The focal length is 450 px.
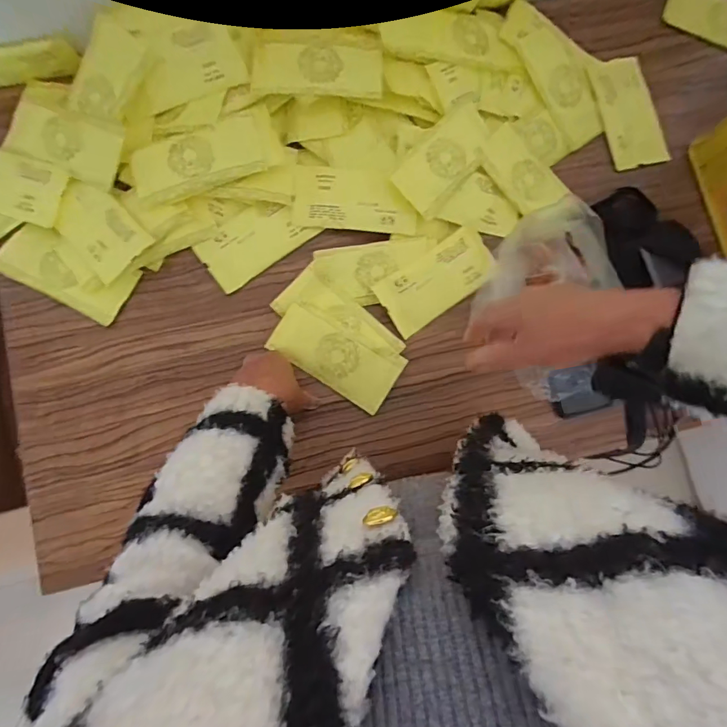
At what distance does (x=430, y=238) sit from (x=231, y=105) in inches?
12.84

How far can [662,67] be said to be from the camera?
0.753m

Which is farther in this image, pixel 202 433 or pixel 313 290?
pixel 313 290

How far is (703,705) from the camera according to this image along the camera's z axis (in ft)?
0.425

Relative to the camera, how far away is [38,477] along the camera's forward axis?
1.883ft

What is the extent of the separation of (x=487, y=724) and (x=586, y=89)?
0.805 metres

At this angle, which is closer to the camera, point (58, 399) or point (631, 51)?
point (58, 399)

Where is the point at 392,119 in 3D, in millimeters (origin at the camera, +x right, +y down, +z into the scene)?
(43, -358, 658)

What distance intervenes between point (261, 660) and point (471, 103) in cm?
69.7

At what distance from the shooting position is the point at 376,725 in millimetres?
169

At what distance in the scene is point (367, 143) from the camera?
62.0 cm

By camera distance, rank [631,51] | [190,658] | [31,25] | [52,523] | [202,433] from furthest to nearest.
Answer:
[31,25] > [631,51] > [52,523] > [202,433] > [190,658]

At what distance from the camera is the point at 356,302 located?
24.54 inches

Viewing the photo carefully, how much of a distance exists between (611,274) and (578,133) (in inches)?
11.00

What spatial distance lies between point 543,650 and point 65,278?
67.7cm

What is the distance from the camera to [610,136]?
0.696 meters

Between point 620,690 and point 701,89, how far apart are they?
3.094 feet

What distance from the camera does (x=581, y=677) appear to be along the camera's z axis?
14.7 centimetres

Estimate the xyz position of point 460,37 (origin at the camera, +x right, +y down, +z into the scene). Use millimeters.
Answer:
(137, -458, 631)

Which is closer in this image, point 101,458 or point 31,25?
point 101,458

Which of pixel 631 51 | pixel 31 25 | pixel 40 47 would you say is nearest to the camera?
pixel 40 47

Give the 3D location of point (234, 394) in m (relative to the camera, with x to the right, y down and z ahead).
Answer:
(-0.132, 0.032, 0.457)

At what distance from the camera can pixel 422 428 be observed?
61.6 centimetres
